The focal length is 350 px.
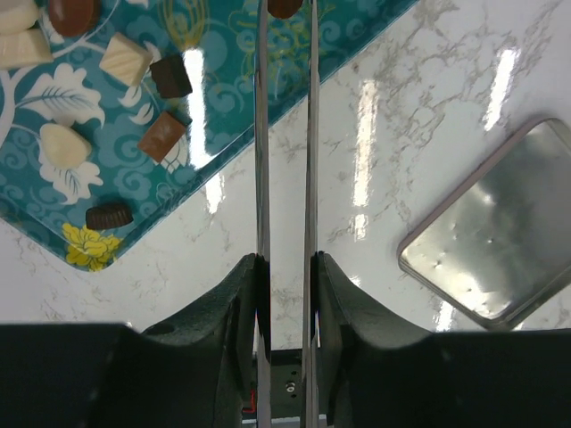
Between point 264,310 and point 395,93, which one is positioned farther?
point 395,93

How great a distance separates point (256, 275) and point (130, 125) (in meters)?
0.203

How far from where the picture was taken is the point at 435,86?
0.913 feet

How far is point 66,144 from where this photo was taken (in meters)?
0.253

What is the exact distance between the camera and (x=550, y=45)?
27.1 cm

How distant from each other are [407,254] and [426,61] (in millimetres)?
178

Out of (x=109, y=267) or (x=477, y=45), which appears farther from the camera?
(x=109, y=267)

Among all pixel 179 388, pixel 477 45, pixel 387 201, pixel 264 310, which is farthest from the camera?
pixel 387 201

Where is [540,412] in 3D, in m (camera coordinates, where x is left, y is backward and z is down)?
(-0.022, -0.030, 0.017)

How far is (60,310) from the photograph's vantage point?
34.7cm

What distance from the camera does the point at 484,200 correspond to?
1.076 feet

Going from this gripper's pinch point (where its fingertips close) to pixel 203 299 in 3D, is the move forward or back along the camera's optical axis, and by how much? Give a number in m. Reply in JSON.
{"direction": "back", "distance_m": 0.057}

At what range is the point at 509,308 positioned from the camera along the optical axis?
0.394 meters

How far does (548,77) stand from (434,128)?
9.8 centimetres

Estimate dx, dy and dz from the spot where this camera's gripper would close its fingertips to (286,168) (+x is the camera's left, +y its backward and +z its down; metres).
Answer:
(0.002, -0.150, -0.058)

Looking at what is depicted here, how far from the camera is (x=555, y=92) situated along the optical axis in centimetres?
28.9

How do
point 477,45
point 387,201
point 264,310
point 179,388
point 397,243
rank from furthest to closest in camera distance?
point 397,243 > point 387,201 > point 477,45 > point 264,310 > point 179,388

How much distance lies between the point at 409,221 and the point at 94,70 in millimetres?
290

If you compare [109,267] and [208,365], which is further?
[109,267]

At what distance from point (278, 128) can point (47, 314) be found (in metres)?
0.296

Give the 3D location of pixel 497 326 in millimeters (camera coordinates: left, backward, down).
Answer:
(-239, -401, 129)

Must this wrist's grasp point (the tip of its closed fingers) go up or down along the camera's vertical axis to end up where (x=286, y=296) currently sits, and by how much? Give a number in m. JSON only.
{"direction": "down", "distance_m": 0.065}

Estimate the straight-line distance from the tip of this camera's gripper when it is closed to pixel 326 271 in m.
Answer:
0.037

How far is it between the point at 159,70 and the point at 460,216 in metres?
0.288

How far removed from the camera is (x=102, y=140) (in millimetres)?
270

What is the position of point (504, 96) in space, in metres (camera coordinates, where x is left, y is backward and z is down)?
(-0.177, -0.287, -0.098)

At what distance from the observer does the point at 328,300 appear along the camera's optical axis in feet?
0.311
